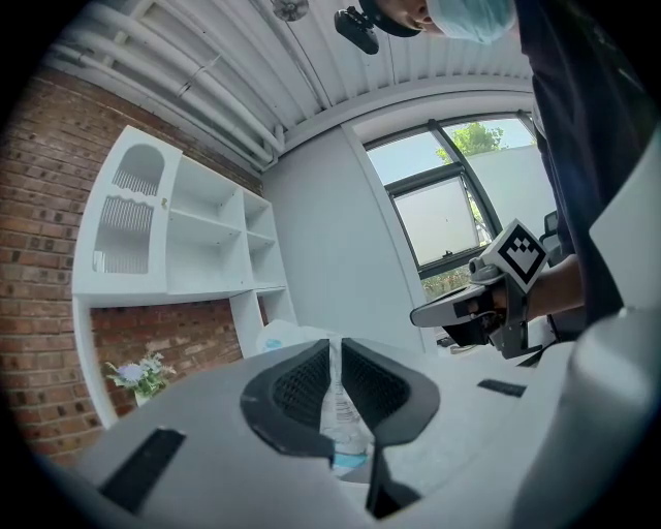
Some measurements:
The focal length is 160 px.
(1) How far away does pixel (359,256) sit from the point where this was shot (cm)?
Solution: 119.3 centimeters
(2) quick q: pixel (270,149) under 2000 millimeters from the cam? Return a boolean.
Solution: True
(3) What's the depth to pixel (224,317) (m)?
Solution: 0.823 meters
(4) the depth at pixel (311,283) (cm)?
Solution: 129.5 centimeters
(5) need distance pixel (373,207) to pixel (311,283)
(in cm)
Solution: 81.3 centimeters
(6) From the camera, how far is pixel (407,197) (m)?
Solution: 1.404 meters
